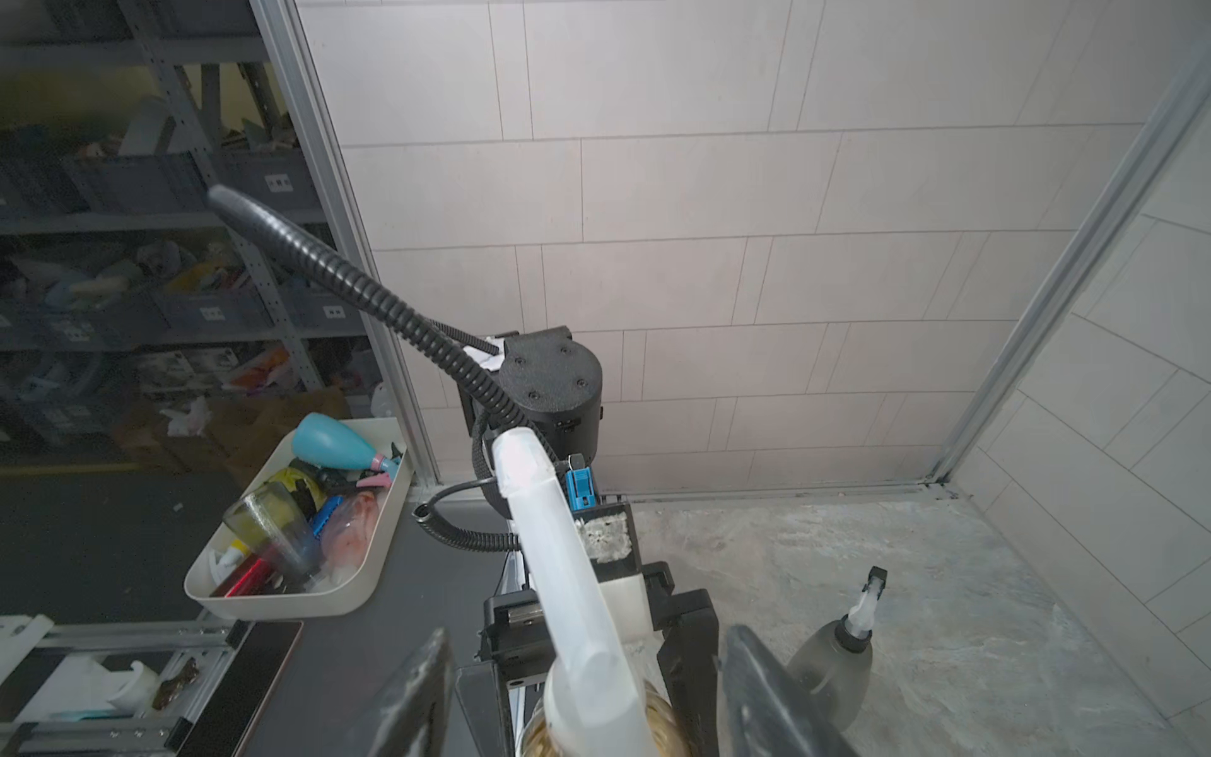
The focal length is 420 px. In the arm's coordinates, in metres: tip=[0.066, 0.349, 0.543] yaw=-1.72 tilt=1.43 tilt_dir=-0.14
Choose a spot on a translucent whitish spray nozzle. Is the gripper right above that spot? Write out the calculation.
Translucent whitish spray nozzle: pixel (576, 623)
Spot straight below the gripper: (589, 644)
Offset right in the image ≈ -0.004 m
Offset up in the image ≈ 0.004 m
Image right, in the arm's axes = (cos(yaw), sin(yaw)) = (cos(-1.72), sin(-1.72)) = (-0.149, -0.989)
Image up, in the arm's axes = (-sin(yaw), cos(yaw)) = (0.989, -0.149)
Move = offset right * image right + offset up * image up = -0.004 * (-0.149, -0.989) + 0.004 * (0.989, -0.149) = (0.005, 0.003) m
Goal = tip + move = (0.066, 0.349) + (0.005, 0.003) = (0.071, 0.352) m
Length of the move = sqrt(0.005^2 + 0.003^2) = 0.006 m
Lined up (within 0.02 m)? 0.006 < 0.02, so yes
